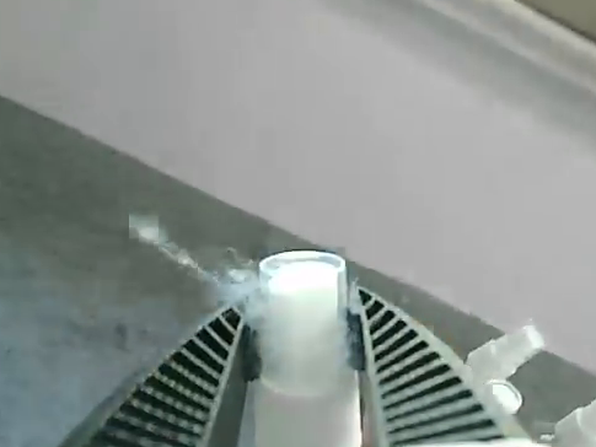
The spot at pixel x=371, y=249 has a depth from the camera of 54.1 cm.
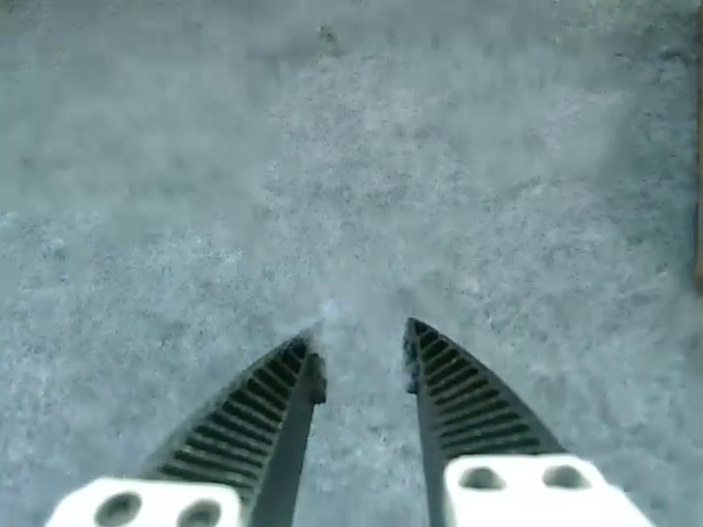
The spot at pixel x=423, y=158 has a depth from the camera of 20.9 cm.
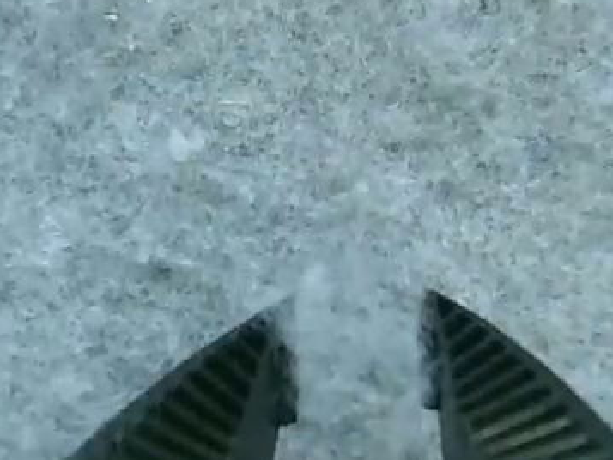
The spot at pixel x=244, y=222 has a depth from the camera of 14.1 cm.
